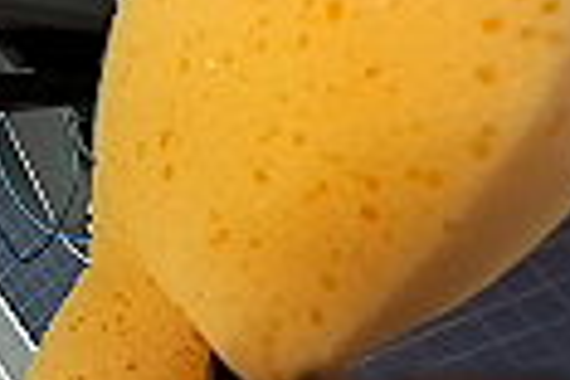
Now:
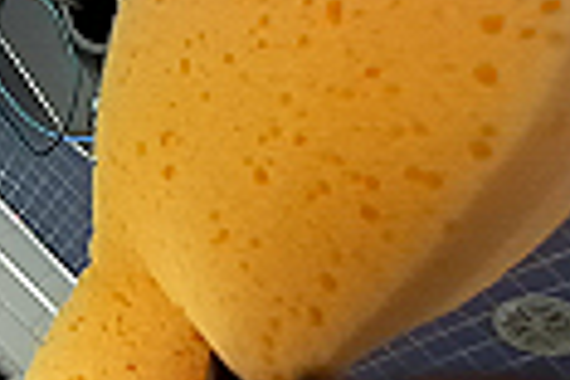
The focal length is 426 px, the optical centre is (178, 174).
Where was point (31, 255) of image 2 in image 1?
[0, 325]
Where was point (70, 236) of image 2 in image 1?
[42, 311]
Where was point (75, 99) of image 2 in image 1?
[70, 199]
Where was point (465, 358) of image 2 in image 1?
out of view
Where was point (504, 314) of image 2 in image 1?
out of view
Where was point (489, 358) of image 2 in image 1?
out of view
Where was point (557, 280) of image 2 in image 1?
out of view
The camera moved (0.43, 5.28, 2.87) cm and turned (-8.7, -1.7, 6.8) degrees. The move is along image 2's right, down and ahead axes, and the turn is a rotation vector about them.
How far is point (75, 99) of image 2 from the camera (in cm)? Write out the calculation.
In image 1: (70, 199)
Lens distortion: small
Without the rotation = (70, 199) rotated by (8.7, 1.7, -6.8) degrees = (83, 146)
Disparity in y = 146 − 99 = 47 px
Pixels from centre = 146 − 174 = -28 px
Depth = (focal length × move down − pixels from centre × move ahead) ÷ disparity = (426 × 5.28 − (-28) × 2.87) ÷ 47 = (2249.28 − (-80.36)) ÷ 47 = 2329.64 ÷ 47 = 49.6 cm
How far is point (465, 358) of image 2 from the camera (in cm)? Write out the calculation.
In image 1: out of view, so can't triangulate
Depth ≈ 71.7 cm
